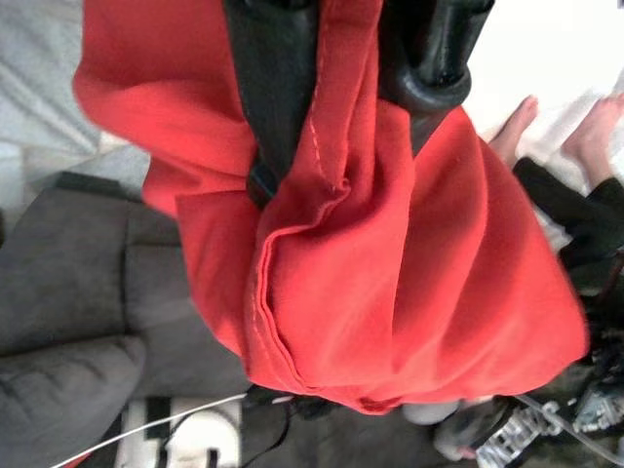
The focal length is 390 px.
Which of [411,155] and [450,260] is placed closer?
[411,155]

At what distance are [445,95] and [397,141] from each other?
0.01m

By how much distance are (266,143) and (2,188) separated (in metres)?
1.10

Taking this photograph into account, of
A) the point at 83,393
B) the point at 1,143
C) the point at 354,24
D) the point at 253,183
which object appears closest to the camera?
the point at 354,24

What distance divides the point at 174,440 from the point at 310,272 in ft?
3.43

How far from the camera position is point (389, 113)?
62mm

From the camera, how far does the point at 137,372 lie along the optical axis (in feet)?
2.30

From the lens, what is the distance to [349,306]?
7.0cm

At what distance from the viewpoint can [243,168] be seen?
0.336 feet

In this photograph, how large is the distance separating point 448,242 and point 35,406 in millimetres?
697

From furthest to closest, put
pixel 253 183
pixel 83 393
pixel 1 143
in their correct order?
1. pixel 1 143
2. pixel 83 393
3. pixel 253 183

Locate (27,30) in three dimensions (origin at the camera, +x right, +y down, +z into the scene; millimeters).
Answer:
(-508, -361, 675)

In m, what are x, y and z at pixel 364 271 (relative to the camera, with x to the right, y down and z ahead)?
(0.009, 0.007, 0.067)

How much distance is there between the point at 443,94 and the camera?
0.198 ft

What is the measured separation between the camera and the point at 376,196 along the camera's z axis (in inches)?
2.45

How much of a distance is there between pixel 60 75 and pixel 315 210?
2.935ft

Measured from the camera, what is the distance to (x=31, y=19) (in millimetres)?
665

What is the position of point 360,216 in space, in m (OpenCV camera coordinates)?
(0.007, -0.003, 0.062)

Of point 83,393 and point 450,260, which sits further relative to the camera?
point 83,393

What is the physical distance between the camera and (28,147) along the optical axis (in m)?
0.83

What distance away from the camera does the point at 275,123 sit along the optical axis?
61mm
